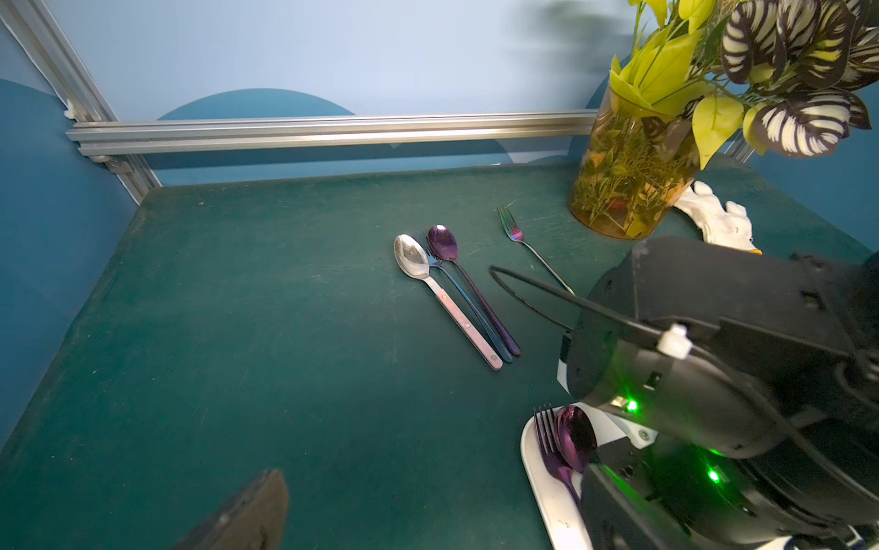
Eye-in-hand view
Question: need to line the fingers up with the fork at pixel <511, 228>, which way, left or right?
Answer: right

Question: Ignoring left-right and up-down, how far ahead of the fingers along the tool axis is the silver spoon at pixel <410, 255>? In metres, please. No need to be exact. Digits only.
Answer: 0.31

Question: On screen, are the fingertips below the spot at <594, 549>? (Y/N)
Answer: N.

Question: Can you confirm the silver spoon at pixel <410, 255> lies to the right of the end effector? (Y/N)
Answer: N.

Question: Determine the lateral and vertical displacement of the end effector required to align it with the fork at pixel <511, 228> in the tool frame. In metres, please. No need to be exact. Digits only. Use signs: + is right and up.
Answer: (0.11, -0.04)

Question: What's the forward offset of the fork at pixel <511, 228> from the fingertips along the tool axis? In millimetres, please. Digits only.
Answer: 387

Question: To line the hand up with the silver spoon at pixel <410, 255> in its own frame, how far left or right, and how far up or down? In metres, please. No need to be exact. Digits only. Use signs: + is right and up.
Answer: (-0.03, -0.05)

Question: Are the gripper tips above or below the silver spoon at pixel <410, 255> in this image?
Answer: Below.

